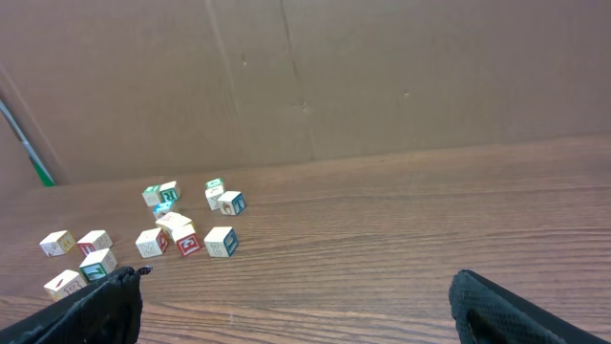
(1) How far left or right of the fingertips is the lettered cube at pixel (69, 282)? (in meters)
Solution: 0.303 m to the left, approximately.
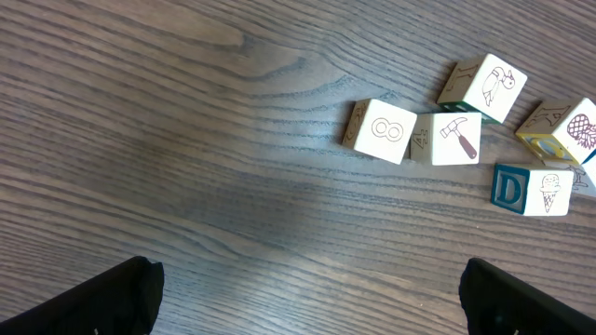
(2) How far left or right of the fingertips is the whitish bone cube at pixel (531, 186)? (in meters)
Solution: 0.146 m to the right, approximately.
